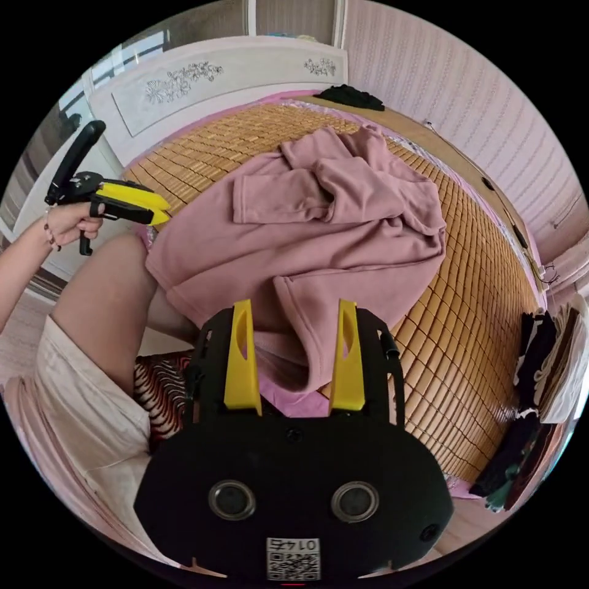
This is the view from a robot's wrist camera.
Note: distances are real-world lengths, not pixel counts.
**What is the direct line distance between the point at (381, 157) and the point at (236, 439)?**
Approximately 54.7 cm.

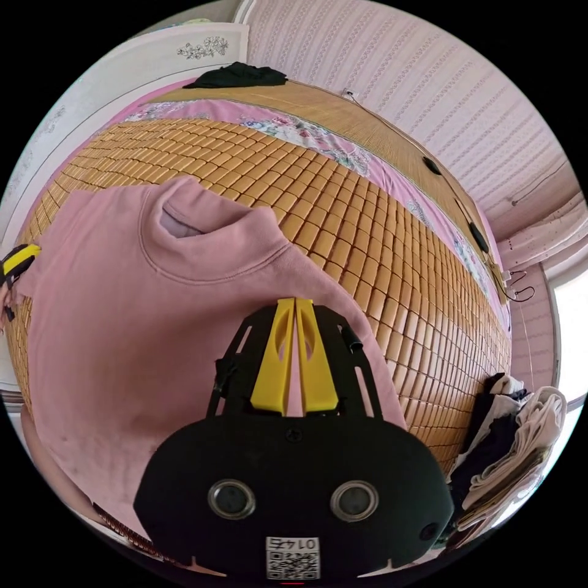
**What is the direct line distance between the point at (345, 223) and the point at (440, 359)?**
Approximately 28.2 cm.

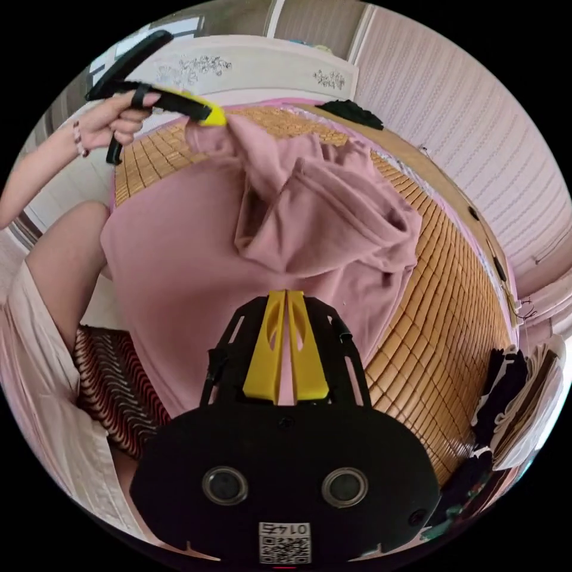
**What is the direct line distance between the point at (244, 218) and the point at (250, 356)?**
Approximately 20.0 cm.

